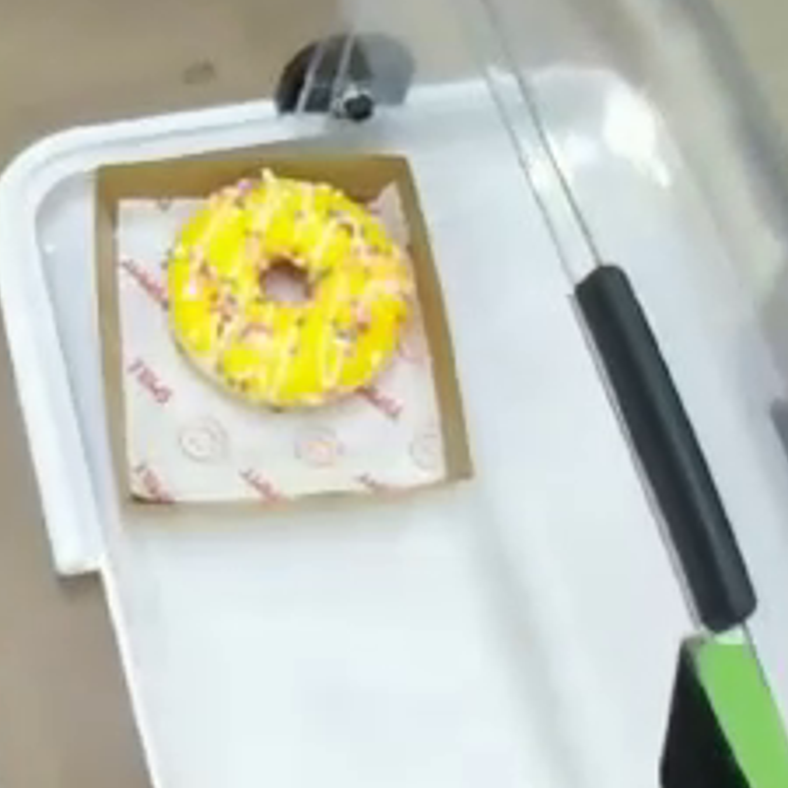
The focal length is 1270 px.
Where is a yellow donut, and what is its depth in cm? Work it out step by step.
Location: (288, 355)
Edge pixels: (181, 239), (394, 345)
Apparent size = sqrt((394 - 181)**2 + (345 - 239)**2) = 238 px
Actual size ~ 9.0 cm
Depth = focal length * actual size / apparent size = 1270 * 9.0 / 238 = 48.0 cm
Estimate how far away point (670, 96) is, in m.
0.369
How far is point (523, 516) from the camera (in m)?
0.481
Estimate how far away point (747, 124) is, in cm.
38.1
